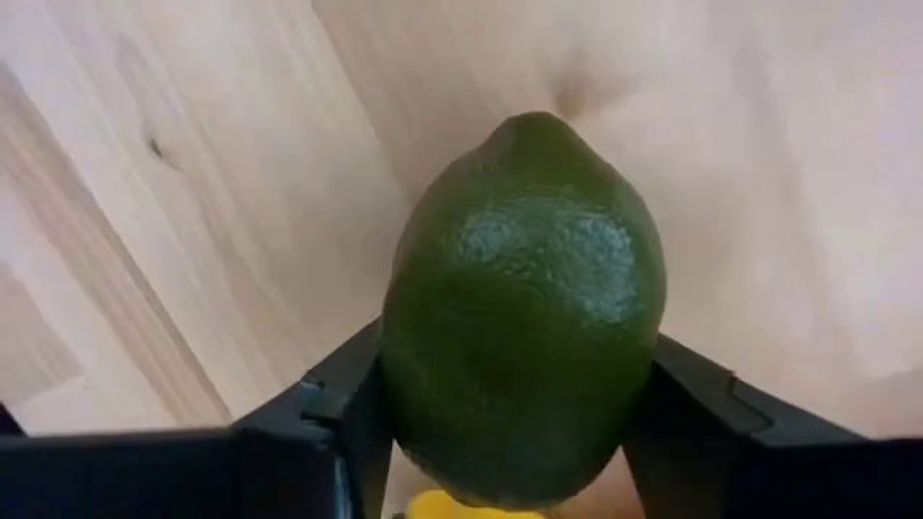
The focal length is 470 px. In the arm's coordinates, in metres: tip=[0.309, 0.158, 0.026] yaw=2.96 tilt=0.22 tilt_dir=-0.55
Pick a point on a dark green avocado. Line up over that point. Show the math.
Dark green avocado: at (522, 312)
Spot straight below the gripper: (507, 341)
Error right in the picture: about 0.006 m
Error up in the picture: about 0.021 m
Picture right, in the arm's axes = (cos(yaw), sin(yaw)) = (cos(2.96), sin(2.96)) = (-0.984, 0.181)
Picture up, in the arm's axes = (-sin(yaw), cos(yaw)) = (-0.181, -0.984)
Move = error right * picture right + error up * picture up = 0.006 * (-0.984, 0.181) + 0.021 * (-0.181, -0.984) = (-0.010, -0.020) m
Target = tip + move = (0.309, 0.158) + (-0.010, -0.020) = (0.299, 0.138) m
Length of the move = sqrt((-0.010)^2 + (-0.020)^2) = 0.022 m
Already lined up (within 0.02 m)? 0.022 >= 0.02, so no
